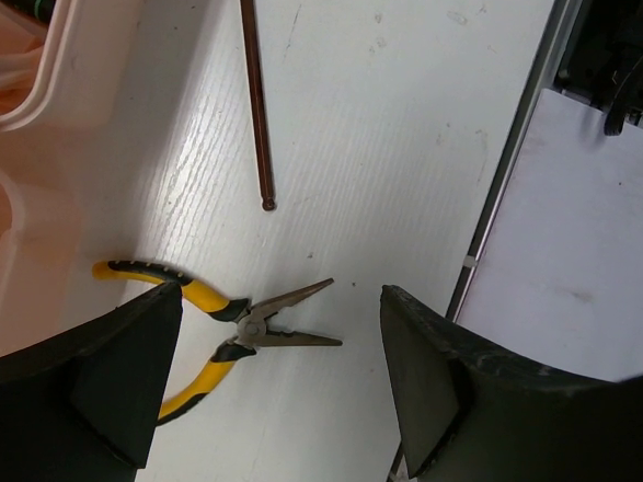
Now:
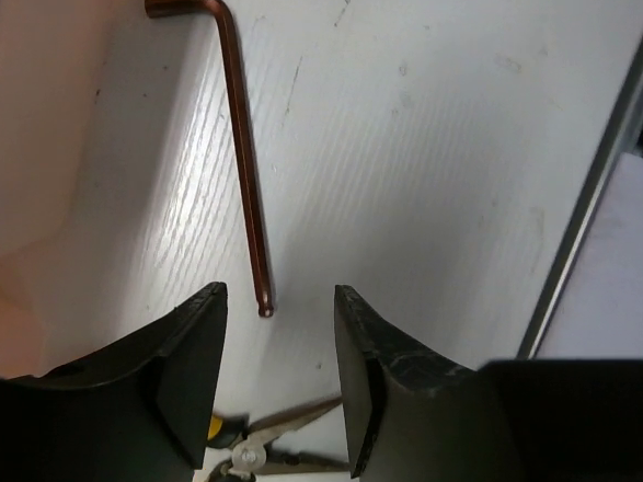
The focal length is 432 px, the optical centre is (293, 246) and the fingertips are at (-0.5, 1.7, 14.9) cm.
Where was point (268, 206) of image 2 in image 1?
[272, 122]
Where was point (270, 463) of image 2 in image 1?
[269, 335]
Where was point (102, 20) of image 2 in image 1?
out of view
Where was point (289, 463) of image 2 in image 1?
[285, 336]
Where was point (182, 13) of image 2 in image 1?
out of view
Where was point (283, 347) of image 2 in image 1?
[282, 237]
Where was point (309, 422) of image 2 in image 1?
[302, 299]
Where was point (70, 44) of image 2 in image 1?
out of view
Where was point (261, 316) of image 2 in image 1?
[264, 209]
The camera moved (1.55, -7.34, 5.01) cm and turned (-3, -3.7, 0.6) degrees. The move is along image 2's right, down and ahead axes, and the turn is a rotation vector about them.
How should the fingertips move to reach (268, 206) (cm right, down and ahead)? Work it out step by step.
In image 1: (272, 122)
Lens distortion: small
Corrected for the turn = (272, 122) rotated by (3, 3.7, -0.6) degrees = (298, 97)
Shift in y = 97 − 206 = -109 px
Pixels from centre = 97 − 246 = -149 px
Depth = (focal length × move down − pixels from centre × move ahead) ÷ shift = (432 × (-7.34) − (-149) × 5.01) ÷ (-109) = (-3170.88 − (-746.49)) ÷ (-109) = -2424.39 ÷ (-109) = 22.2 cm
Right of the camera = (x − centre x) × depth ÷ focal length = (268 − 293) × 22.2 ÷ 432 = -1.3 cm
Down from the camera = (y − centre y) × depth ÷ focal length = (206 − 246) × 22.2 ÷ 432 = -2.1 cm
From the fingertips = (right, down, depth) − fingertips = (-1.3, -2.1, 22.2) − (-0.5, 1.7, 14.9) = (-0.8, -3.8, 7.3) cm
If I closed now, would that point be between the fingertips? no
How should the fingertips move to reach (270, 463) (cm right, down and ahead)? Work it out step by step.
In image 1: (269, 335)
Lens distortion: small
Corrected for the turn = (269, 335) rotated by (3, 3.7, -0.6) degrees = (298, 312)
Shift in y = 312 − 463 = -151 px
Pixels from centre = 312 − 246 = 66 px
Depth = (focal length × move down − pixels from centre × move ahead) ÷ shift = (432 × (-7.34) − 66 × 5.01) ÷ (-151) = (-3170.88 − 330.66) ÷ (-151) = -3501.54 ÷ (-151) = 23.2 cm
Right of the camera ≈ -1.3 cm
Down from the camera ≈ 11.8 cm
From the fingertips = (right, down, depth) − fingertips = (-1.3, 11.8, 23.2) − (-0.5, 1.7, 14.9) = (-0.8, 10.1, 8.3) cm
If I closed now, would that point be between the fingertips? no
